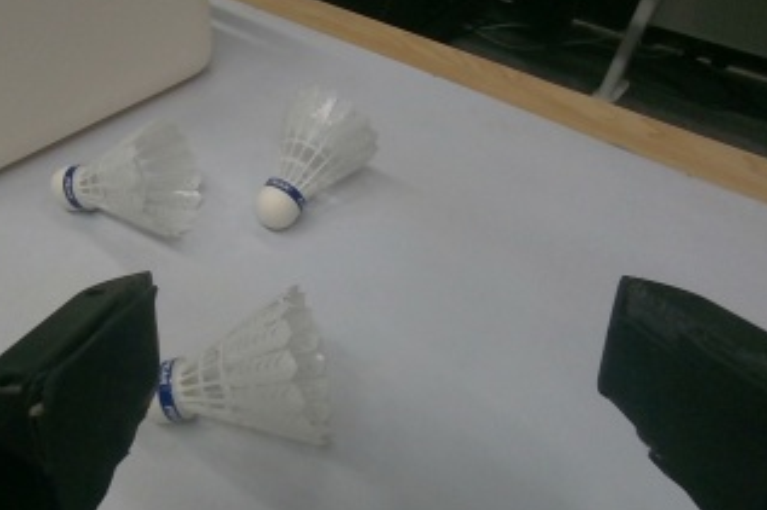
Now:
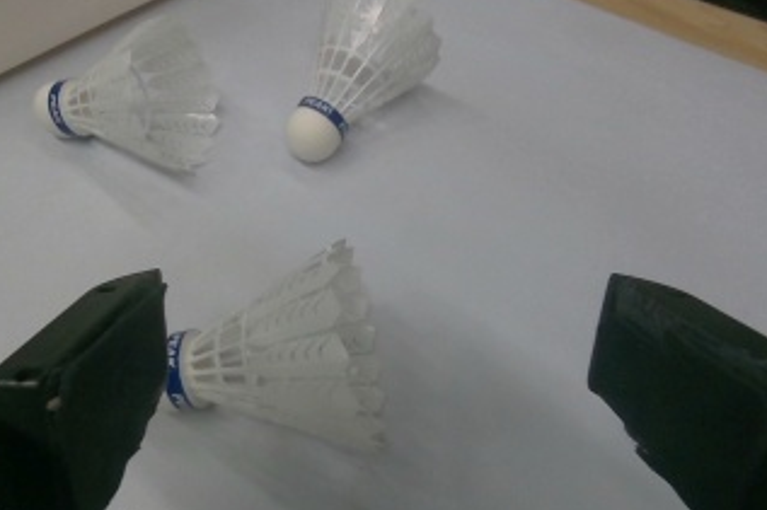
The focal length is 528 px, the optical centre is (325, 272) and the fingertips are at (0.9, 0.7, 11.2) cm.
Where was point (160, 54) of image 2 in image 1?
[155, 145]
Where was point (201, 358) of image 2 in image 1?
[188, 377]
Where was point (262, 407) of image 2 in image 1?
[234, 411]
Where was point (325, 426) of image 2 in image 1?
[282, 423]
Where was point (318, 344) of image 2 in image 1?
[275, 358]
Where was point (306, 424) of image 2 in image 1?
[268, 422]
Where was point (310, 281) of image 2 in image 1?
[270, 314]
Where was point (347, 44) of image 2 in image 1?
[303, 138]
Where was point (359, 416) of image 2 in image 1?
[310, 420]
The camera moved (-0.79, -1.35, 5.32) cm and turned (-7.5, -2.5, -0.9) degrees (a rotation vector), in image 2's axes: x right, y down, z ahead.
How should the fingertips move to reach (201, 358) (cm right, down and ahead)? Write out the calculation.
In image 1: (188, 377)
Lens distortion: small
With the camera's turn undone = (188, 377) rotated by (7.5, 2.5, 0.9) degrees = (213, 304)
Shift in y = 304 − 358 = -54 px
Pixels from centre = 304 − 272 = 32 px
Depth = (focal length × move down − pixels from centre × move ahead) / shift = (528 × (-1.35) − 32 × 5.32) / (-54) = (-712.8 − 170.24) / (-54) = -883.04 / (-54) = 16.4 cm
Right of the camera = (x − centre x) × depth / focal length = (201 − 325) × 16.4 / 528 = -3.9 cm
Down from the camera = (y − centre y) × depth / focal length = (358 − 272) × 16.4 / 528 = 2.7 cm
Offset = (right, down, depth) − fingertips = (-3.9, 2.7, 16.4) − (0.9, 0.7, 11.2) = (-4.8, 2.0, 5.2) cm
Between the fingers? no
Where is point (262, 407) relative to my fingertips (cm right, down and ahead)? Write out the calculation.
In image 1: (234, 411)
Lens distortion: small
With the camera's turn undone = (234, 411) rotated by (7.5, 2.5, 0.9) degrees = (258, 337)
Shift in y = 337 − 407 = -70 px
Pixels from centre = 337 − 272 = 65 px
Depth = (focal length × move down − pixels from centre × move ahead) / shift = (528 × (-1.35) − 65 × 5.32) / (-70) = (-712.8 − 345.8) / (-70) = -1058.6 / (-70) = 15.1 cm
Right of the camera = (x − centre x) × depth / focal length = (262 − 325) × 15.1 / 528 = -1.8 cm
Down from the camera = (y − centre y) × depth / focal length = (407 − 272) × 15.1 / 528 = 3.9 cm
Offset = (right, down, depth) − fingertips = (-1.8, 3.9, 15.1) − (0.9, 0.7, 11.2) = (-2.7, 3.2, 3.9) cm
Between the fingers? no
